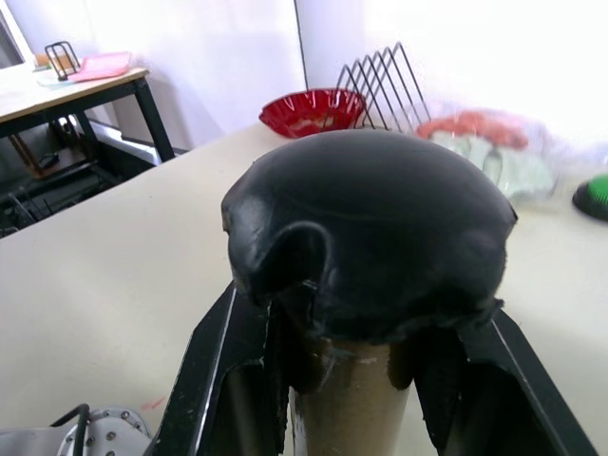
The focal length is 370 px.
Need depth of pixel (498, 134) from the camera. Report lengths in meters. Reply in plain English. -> About 0.576 m.
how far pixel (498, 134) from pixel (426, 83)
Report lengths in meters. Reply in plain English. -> I'd say 0.216 m.
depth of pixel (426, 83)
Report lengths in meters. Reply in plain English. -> Maybe 0.730 m.
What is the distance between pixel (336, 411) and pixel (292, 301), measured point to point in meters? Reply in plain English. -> Roughly 0.029 m in a straight line.
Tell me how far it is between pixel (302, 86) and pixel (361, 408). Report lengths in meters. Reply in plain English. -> My estimate is 1.024 m.
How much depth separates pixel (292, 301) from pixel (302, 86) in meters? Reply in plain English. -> It's 0.948 m farther away.
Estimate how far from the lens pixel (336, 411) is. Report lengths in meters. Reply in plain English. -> Depth: 0.074 m.
